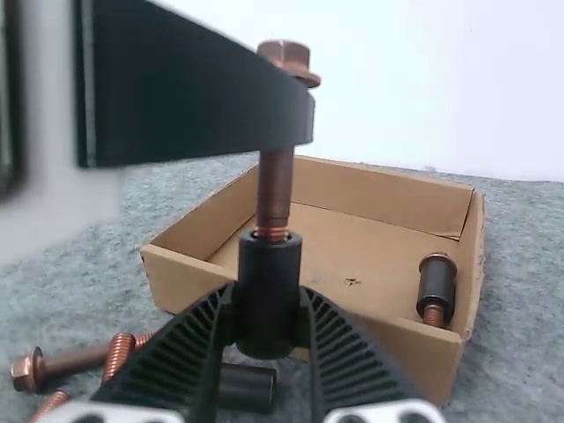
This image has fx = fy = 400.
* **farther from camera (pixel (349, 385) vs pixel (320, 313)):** pixel (320, 313)
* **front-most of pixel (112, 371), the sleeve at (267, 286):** sleeve at (267, 286)
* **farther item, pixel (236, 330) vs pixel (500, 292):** pixel (500, 292)
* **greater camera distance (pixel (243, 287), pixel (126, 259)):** pixel (126, 259)
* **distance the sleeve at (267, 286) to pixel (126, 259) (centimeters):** 18.1
